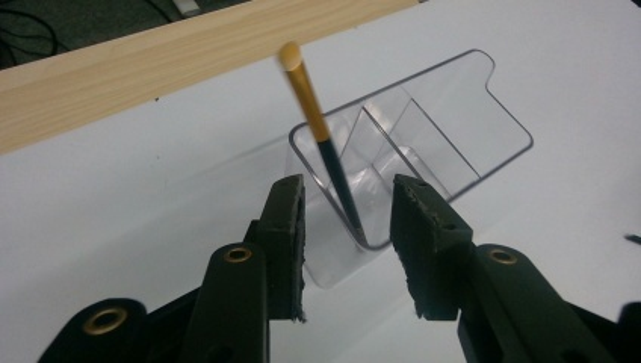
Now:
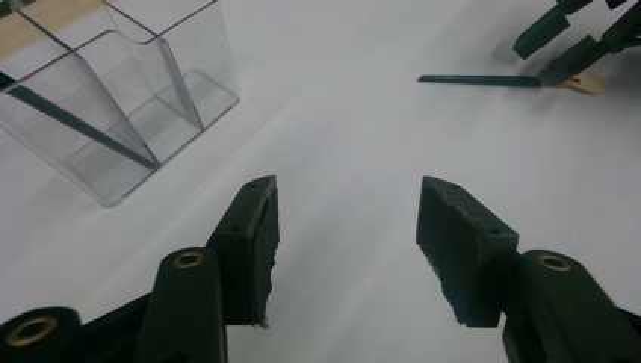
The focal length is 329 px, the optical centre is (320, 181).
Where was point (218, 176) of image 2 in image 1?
hidden
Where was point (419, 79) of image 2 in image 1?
[627, 236]
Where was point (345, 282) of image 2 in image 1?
out of view
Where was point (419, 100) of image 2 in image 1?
[625, 262]
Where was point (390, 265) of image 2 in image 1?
out of view
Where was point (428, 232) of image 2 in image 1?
on the gripper
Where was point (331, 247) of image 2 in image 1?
out of view
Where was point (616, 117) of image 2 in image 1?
out of view
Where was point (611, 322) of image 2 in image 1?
on the gripper
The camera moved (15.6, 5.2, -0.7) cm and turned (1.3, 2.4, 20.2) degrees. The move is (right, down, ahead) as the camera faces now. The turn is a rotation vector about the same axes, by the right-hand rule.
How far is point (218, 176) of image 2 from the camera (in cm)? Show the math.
Same point in image 1: hidden, so can't triangulate
Estimated depth: about 23.1 cm
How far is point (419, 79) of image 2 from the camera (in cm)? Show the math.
Same point in image 1: (627, 236)
Lens distortion: small
Corrected for the turn = (627, 236) rotated by (-1.3, -2.4, -20.2) degrees = (604, 138)
Shift in x = 604 - 419 = 185 px
Pixels from centre = 604 - 320 = 284 px
Depth = (focal length * move right - pixels from centre * move ahead) / shift = (329 * 15.6 - 284 * (-0.7)) / 185 = (5132.4 - (-198.8)) / 185 = 5331.2 / 185 = 28.8 cm
